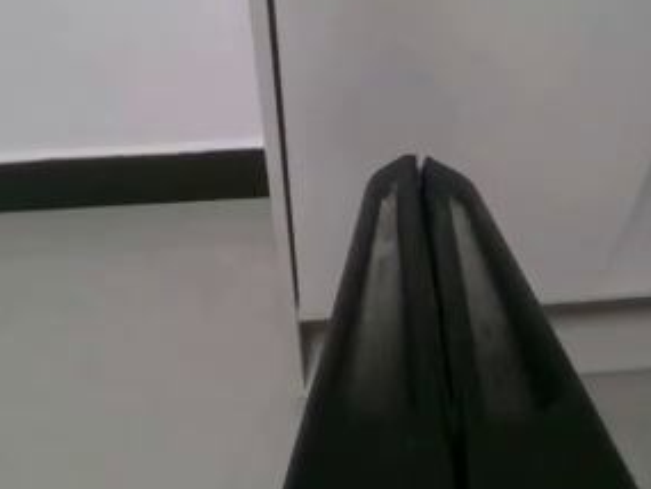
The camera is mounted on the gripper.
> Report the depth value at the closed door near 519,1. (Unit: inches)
14.1 inches
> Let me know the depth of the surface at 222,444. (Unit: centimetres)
64.2 centimetres
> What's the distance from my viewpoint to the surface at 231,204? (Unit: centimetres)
76.2 centimetres
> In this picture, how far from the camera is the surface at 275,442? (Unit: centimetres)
64.2 centimetres
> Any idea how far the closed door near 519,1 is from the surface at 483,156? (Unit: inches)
4.1 inches
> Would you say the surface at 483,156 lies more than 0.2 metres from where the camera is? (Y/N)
Y
